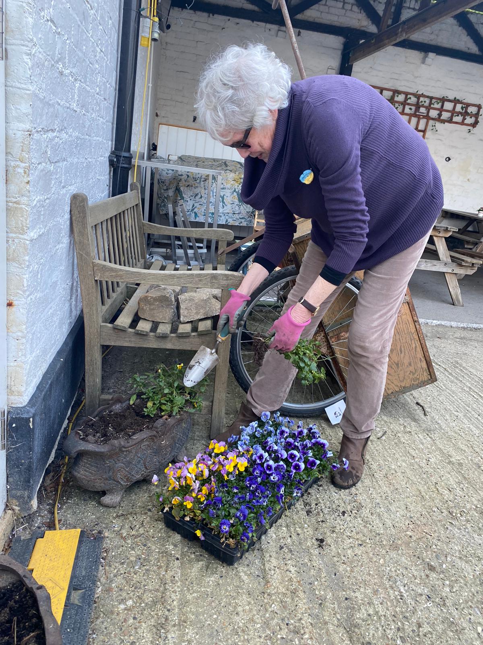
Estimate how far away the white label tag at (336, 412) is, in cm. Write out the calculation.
Opposite edges: (326, 414), (345, 404)
Real size ≈ 12.5 cm
Size in pixels = √((345 - 326)² + (414 - 404)²) = 21 px
Focal length ≈ 460 px
Depth = focal length · real size / size in pixels = 460 · 12.5 / 21 = 273.8 cm
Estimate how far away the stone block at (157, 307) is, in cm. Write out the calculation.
Opposite edges: (138, 304), (176, 304)
Real size ≈ 18.7 cm
Size in pixels = 176 - 138 = 38 px
Depth = focal length · real size / size in pixels = 460 · 18.7 / 38 = 226.4 cm
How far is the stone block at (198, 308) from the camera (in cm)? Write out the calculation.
Opposite edges: (178, 311), (220, 303)
Real size ≈ 21.4 cm
Size in pixels = √((220 - 178)² + (311 - 303)²) = 43 px
Depth = focal length · real size / size in pixels = 460 · 21.4 / 43 = 228.9 cm
